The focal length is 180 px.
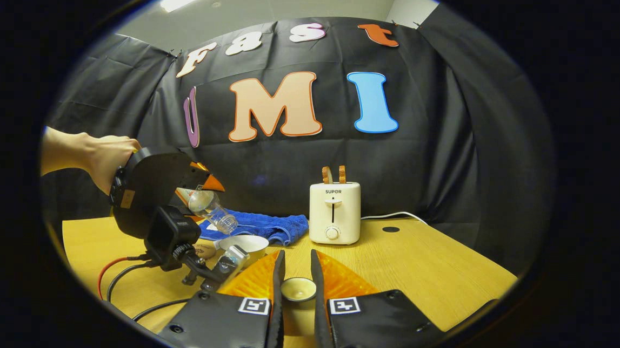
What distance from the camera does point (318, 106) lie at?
0.602m

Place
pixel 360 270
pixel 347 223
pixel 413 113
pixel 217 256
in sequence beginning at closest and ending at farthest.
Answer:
pixel 360 270 < pixel 217 256 < pixel 347 223 < pixel 413 113

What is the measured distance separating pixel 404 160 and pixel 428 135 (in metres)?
0.165

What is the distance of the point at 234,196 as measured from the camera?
0.696 meters

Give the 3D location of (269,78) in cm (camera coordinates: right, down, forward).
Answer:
(-16.7, -46.9, 61.9)

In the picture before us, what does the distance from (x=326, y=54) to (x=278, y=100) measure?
339 mm

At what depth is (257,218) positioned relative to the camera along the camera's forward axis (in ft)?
1.694

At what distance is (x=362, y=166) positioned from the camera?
593mm

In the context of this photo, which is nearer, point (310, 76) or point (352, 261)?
point (352, 261)

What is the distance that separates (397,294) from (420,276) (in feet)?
0.766

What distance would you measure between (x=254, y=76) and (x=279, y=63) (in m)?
0.129

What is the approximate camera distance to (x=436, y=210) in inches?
21.61

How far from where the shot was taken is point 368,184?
0.594 m

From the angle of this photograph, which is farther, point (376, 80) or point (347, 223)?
point (376, 80)

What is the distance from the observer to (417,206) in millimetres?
566

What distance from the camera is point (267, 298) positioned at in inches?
2.65

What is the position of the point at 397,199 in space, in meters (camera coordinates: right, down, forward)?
(0.330, 0.108, 0.581)

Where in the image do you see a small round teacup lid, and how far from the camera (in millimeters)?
(298, 288), 97 millimeters
